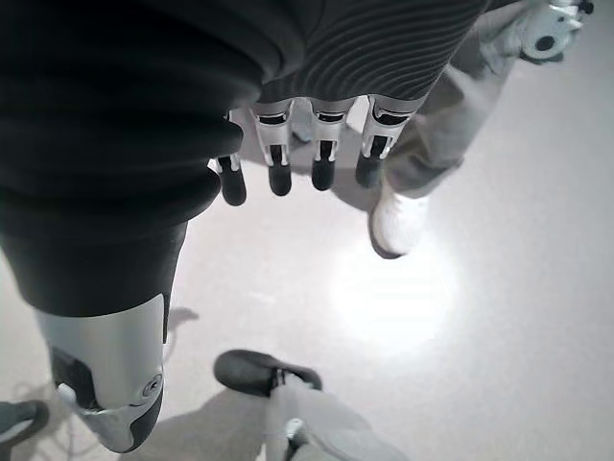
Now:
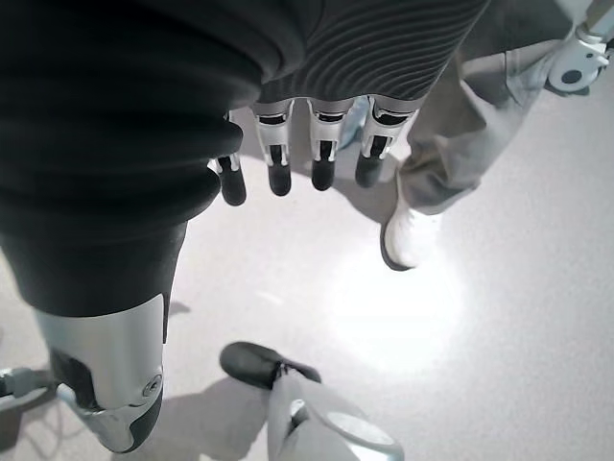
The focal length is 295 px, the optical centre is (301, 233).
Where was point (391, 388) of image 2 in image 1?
[394, 380]
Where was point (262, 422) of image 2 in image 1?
[262, 434]
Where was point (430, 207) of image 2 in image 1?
[415, 190]
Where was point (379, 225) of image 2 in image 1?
[366, 214]
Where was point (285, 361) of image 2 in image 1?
[282, 366]
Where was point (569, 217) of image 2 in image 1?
[556, 187]
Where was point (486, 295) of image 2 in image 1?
[481, 274]
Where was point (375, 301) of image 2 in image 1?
[369, 292]
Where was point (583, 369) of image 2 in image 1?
[585, 339]
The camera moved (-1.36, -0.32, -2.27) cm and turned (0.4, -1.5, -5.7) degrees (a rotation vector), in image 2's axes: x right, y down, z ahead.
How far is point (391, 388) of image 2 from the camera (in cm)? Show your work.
Match in image 1: (394, 380)
Lens distortion: small
Corrected for the turn = (394, 380) rotated by (-0.4, 1.5, 5.7) degrees = (388, 393)
Parallax in y = 393 - 388 = 5 px, too small to triangulate
Estimated depth: about 51.5 cm
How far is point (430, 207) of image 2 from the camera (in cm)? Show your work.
Match in image 1: (415, 190)
Lens distortion: small
Corrected for the turn = (415, 190) rotated by (-0.4, 1.5, 5.7) degrees = (428, 204)
Parallax in y = 204 - 207 = -3 px, too small to triangulate
Estimated depth: about 51.4 cm
